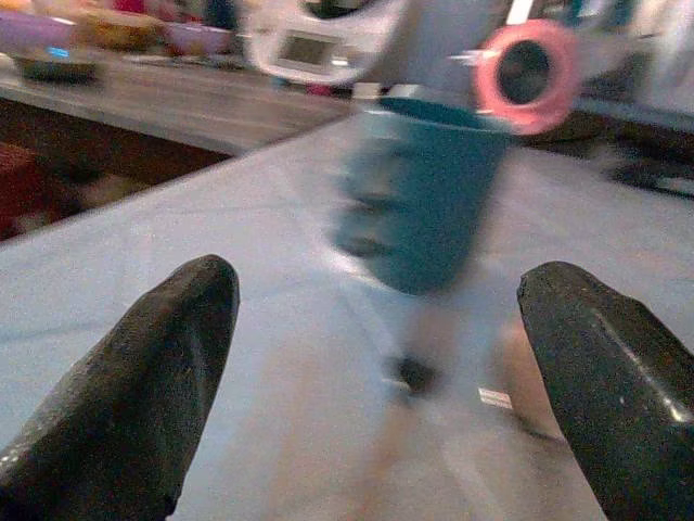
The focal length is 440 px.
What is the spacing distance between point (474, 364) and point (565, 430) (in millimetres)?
103

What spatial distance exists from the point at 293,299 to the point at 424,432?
9.2cm

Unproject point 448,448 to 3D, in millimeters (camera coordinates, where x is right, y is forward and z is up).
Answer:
(34, 143, -64)

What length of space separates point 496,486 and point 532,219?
28.6cm

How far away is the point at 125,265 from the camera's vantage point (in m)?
0.219

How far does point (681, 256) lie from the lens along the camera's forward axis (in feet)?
1.107

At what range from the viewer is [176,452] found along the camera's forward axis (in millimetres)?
69

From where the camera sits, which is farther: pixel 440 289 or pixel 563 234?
pixel 563 234

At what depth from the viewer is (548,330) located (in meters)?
0.089

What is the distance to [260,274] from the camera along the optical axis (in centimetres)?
23.0

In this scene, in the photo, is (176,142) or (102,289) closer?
(102,289)

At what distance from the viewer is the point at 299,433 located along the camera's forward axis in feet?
0.458

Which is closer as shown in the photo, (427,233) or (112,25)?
(427,233)

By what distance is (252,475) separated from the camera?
12.3cm

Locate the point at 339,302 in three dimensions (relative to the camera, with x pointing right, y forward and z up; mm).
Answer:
(-3, 216, -24)

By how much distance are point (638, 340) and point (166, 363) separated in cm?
7.2

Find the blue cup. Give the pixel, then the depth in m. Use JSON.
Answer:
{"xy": [416, 191], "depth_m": 0.210}

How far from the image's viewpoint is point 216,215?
294 mm
